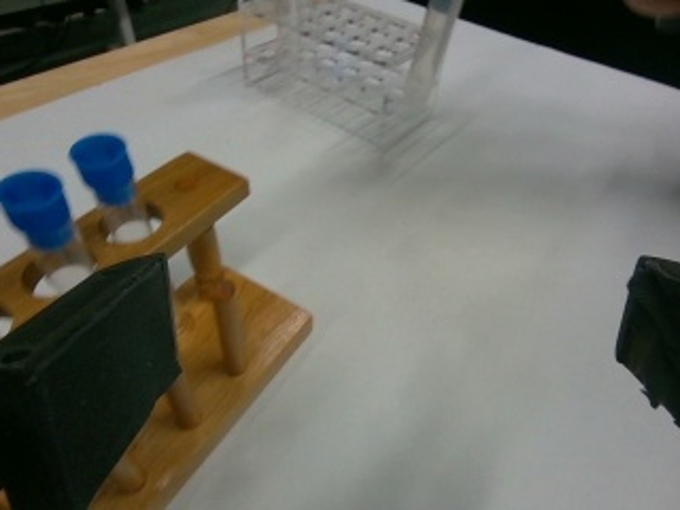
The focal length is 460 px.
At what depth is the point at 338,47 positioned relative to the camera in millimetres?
336

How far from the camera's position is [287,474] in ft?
0.638

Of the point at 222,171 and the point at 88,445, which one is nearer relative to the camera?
the point at 88,445

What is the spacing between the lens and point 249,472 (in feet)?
0.639

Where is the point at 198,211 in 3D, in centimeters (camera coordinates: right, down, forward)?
(-5.4, -1.7, 17.9)

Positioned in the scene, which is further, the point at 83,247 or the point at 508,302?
the point at 508,302

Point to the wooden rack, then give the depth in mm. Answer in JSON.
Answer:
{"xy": [222, 319], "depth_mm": 178}

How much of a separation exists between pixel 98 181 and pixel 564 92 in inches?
17.97

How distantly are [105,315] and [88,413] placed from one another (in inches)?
0.53

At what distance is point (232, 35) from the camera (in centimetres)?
55.3

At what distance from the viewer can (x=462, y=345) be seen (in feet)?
0.799

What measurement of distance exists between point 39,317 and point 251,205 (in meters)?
0.252

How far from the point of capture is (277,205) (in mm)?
315

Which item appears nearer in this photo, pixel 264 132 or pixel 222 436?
pixel 222 436

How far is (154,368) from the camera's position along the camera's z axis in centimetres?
8.0

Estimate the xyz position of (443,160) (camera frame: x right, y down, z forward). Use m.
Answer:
(0.081, -0.075, 0.362)

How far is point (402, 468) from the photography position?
198 mm

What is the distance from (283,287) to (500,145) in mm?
232
